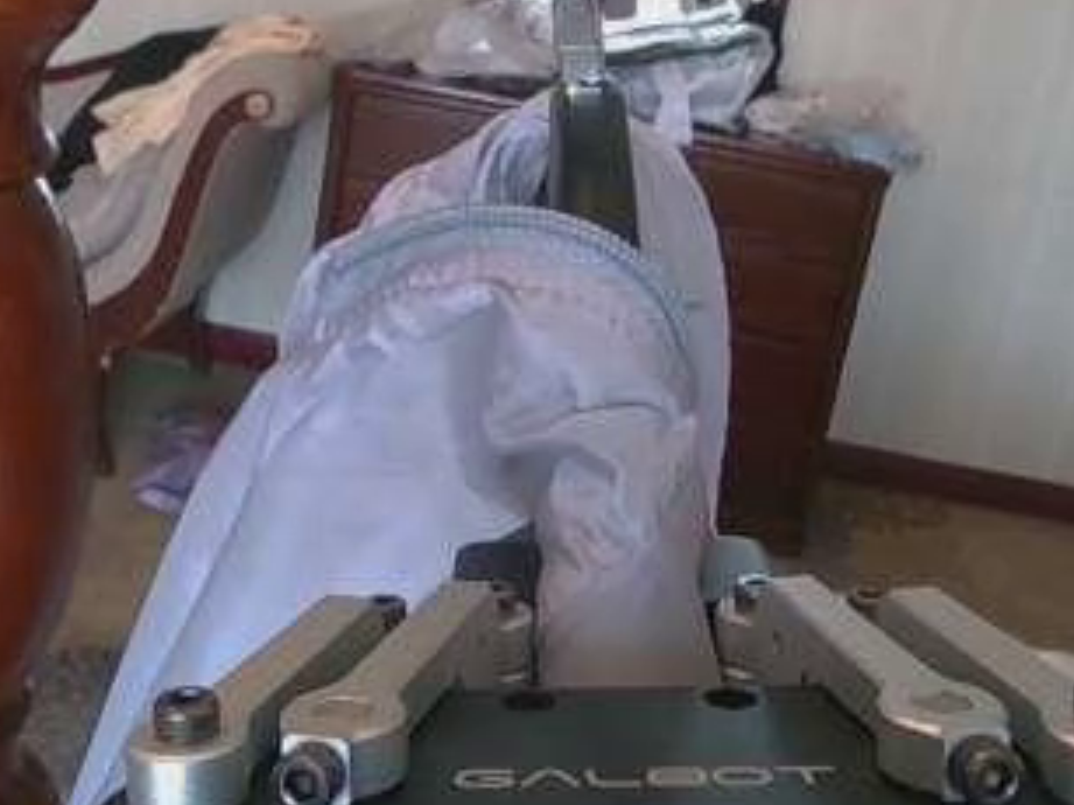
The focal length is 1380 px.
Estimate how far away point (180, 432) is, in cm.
310.4
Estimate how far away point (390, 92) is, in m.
2.90
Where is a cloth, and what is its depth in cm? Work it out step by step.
Location: (145, 113)
Opposite edges: (94, 143), (303, 21)
Size in the image = √((303 − 94)² + (143 − 21)²) = 242 px
Real size ≈ 49.0 cm
Depth = focal length × real size / size in the image = 1380 × 49.0 / 242 = 279.4 cm
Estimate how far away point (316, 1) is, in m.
3.35
